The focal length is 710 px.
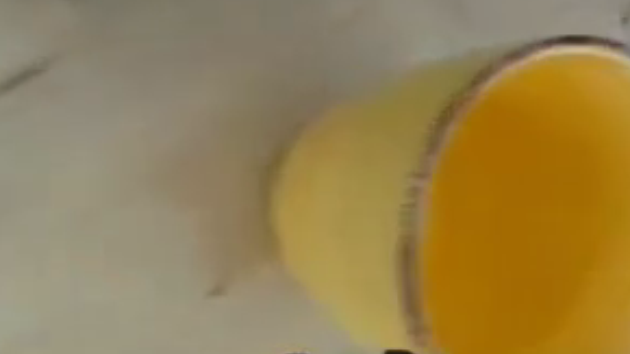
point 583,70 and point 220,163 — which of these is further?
point 220,163

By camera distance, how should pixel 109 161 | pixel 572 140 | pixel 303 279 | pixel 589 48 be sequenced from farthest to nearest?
pixel 303 279 > pixel 109 161 > pixel 572 140 > pixel 589 48

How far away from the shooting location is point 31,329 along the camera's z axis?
0.209 metres

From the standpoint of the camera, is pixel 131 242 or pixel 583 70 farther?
pixel 131 242

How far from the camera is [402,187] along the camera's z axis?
15.3cm

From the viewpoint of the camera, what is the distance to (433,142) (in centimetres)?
15.0

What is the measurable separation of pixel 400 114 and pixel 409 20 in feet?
0.325

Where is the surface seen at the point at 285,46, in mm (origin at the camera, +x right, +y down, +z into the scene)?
(-10, -43, 241)

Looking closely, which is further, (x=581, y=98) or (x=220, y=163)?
(x=220, y=163)

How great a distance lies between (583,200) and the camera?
0.187 meters

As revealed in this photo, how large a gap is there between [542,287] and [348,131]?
6.7 cm

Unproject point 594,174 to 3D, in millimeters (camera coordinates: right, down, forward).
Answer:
(71, 0, 185)

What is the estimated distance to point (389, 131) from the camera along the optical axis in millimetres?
171

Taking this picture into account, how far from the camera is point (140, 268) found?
0.732 feet

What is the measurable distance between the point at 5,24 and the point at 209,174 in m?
0.076

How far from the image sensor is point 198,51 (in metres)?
0.228

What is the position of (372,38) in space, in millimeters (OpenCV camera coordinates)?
(20, -48, 256)

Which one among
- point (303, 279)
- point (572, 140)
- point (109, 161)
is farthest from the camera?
point (303, 279)

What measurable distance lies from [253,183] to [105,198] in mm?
50

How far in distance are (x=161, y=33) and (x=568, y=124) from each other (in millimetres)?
122

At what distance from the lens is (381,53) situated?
0.258 metres

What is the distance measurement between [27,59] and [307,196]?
0.092 metres

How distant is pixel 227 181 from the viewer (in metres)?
0.235
